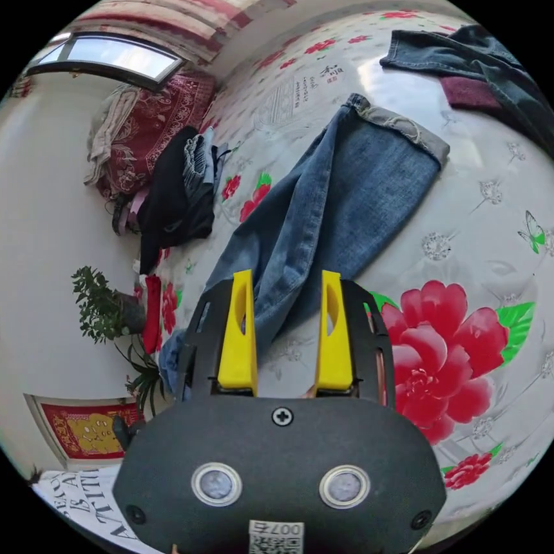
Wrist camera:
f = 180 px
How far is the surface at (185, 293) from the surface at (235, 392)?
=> Close to 0.511m.
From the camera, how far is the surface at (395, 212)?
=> Approximately 0.174m.
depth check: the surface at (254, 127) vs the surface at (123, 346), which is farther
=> The surface at (123, 346) lies farther out.
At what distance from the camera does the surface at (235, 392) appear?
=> The surface at (235, 392) sits about 0.060m away.
